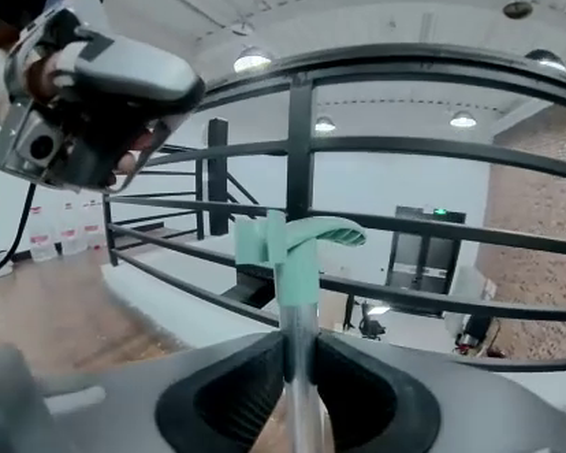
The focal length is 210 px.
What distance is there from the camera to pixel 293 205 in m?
0.524

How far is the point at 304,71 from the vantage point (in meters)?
0.440

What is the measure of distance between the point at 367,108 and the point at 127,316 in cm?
595.4

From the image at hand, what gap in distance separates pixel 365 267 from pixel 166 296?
17.821 feet

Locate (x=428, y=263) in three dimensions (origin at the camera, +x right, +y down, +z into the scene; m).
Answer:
(3.942, 0.992, 4.766)

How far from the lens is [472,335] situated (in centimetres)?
312.7

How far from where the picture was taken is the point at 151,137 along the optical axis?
139mm

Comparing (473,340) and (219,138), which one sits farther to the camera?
(473,340)

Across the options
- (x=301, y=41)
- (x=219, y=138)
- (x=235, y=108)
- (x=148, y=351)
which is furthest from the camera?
(x=235, y=108)

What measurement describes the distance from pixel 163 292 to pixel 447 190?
5.857m

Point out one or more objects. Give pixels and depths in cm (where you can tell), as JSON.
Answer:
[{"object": "handle", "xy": [297, 368]}, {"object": "railing bars", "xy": [302, 149], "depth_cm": 48.6}]

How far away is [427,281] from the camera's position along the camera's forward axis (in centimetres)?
485.1

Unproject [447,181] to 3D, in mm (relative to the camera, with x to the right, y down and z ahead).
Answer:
(4058, -1164, 4167)

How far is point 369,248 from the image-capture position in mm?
5337

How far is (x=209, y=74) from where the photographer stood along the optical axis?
9.894 ft

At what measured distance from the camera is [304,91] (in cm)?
45.7

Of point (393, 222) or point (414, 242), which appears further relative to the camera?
point (414, 242)

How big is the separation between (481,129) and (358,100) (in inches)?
125.81
